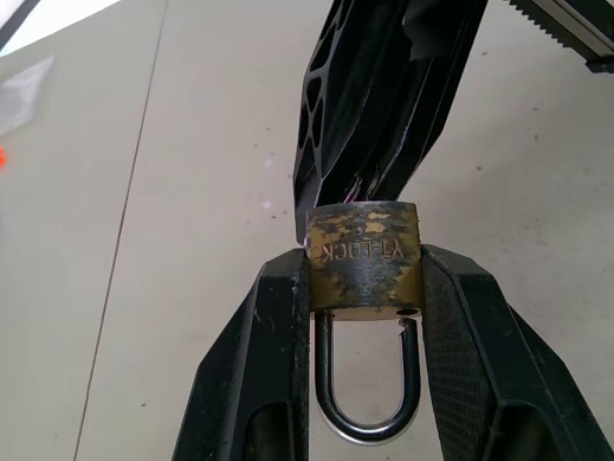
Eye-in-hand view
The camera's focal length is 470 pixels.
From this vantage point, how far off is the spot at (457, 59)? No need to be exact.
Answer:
I'd estimate 11 centimetres.
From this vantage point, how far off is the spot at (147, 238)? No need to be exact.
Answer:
I'd estimate 28 centimetres.
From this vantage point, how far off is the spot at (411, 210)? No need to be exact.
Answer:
I'd estimate 10 centimetres.
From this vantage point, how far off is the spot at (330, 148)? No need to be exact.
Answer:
I'd estimate 10 centimetres.
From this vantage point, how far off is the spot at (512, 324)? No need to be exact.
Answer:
I'd estimate 7 centimetres.
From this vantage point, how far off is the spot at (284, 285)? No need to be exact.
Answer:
I'd estimate 8 centimetres.
